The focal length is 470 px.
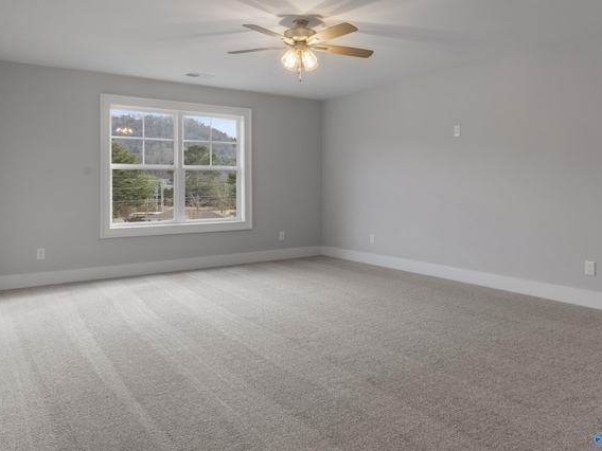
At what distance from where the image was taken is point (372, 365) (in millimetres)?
2911

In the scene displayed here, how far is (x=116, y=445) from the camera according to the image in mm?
2035

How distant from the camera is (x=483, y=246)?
5.18 m

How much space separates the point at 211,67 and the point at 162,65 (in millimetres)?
533

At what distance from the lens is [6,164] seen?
5.10m

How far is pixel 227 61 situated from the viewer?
5.09 metres

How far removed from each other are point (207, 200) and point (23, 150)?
2.28 metres

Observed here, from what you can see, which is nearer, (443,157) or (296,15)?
(296,15)

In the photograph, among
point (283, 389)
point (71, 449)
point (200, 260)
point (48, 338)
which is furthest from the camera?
point (200, 260)

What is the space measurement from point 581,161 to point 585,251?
0.84m

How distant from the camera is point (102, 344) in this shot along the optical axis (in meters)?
3.35

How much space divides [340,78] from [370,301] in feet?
9.52

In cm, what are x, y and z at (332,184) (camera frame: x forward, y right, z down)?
(733, 49, -64)

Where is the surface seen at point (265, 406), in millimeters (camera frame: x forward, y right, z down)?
(2390, -181, 925)

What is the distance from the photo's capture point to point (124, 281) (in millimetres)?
5530

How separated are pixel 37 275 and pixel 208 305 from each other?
230cm

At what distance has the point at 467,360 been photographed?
2985 mm

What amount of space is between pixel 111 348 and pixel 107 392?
74cm

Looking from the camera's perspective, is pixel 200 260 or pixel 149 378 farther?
pixel 200 260

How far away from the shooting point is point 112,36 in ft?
13.9

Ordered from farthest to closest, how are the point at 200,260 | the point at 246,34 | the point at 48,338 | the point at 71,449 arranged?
the point at 200,260, the point at 246,34, the point at 48,338, the point at 71,449

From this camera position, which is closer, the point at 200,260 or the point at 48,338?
the point at 48,338

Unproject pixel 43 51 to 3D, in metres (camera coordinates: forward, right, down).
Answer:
(4.68, -2.55, -1.73)
